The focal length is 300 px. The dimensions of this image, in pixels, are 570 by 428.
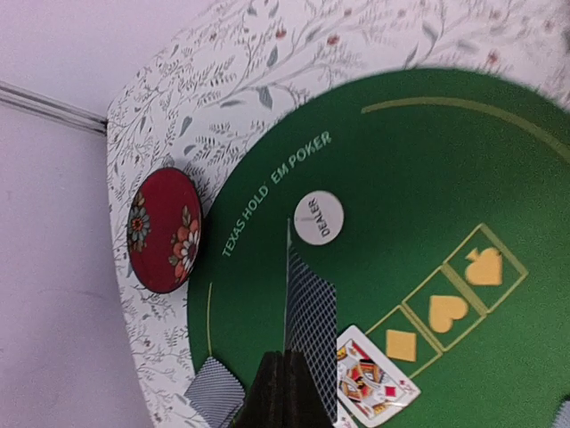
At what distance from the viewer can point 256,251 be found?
0.976ft

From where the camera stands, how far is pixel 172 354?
34.8cm

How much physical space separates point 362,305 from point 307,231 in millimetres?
81

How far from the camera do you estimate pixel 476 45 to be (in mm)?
209

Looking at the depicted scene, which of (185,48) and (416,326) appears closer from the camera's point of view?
(416,326)

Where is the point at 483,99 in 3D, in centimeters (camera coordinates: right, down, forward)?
(16.7, -9.2, 20.4)

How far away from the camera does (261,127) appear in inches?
12.51

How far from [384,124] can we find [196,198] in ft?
0.688

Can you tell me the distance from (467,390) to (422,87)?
0.842 feet

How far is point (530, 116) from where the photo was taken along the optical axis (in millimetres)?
181

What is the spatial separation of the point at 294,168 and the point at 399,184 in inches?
3.97

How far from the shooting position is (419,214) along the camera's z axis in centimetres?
22.4

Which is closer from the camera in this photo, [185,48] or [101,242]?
[185,48]

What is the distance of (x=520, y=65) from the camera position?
0.187 m

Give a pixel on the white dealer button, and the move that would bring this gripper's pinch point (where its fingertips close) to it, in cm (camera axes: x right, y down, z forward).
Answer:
(317, 217), offset (3.0, -4.6, 17.1)

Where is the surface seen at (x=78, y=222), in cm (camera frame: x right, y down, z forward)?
(-36.8, 2.2, 46.4)

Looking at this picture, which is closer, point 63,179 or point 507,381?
point 507,381

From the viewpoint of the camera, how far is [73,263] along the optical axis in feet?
1.403
